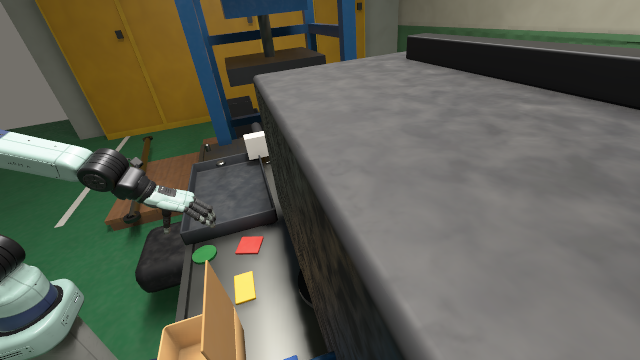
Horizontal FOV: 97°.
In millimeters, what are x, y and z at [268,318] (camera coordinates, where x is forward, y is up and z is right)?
(654, -319, -119)

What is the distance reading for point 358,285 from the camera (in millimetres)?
203

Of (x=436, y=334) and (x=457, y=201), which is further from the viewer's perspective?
(x=457, y=201)

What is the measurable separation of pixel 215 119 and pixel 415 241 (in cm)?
147.1

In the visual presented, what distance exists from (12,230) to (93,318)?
1.73 meters

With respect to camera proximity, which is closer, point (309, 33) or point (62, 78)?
point (309, 33)

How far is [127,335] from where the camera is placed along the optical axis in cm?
158.8

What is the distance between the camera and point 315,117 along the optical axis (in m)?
0.45

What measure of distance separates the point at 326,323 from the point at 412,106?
37.8 cm

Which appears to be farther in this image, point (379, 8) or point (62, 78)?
point (379, 8)

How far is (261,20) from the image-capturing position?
5.480ft

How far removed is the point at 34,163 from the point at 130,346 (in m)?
1.41

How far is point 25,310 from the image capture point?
77.0 centimetres

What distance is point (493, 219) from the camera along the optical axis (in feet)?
0.70

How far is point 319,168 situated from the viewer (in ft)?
1.01

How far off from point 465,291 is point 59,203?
153.59 inches

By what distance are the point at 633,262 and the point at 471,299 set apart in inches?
4.14

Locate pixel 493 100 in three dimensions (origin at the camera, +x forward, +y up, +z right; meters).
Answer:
(0.439, 0.123, 0.268)

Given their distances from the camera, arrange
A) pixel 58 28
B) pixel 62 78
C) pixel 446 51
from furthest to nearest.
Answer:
pixel 62 78, pixel 58 28, pixel 446 51

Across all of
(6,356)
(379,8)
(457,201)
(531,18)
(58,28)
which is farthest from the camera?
(379,8)

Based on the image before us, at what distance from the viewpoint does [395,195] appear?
0.829 ft

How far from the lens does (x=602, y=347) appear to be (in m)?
0.13

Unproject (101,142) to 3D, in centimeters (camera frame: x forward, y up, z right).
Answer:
(438.9, 58.0, -338.1)
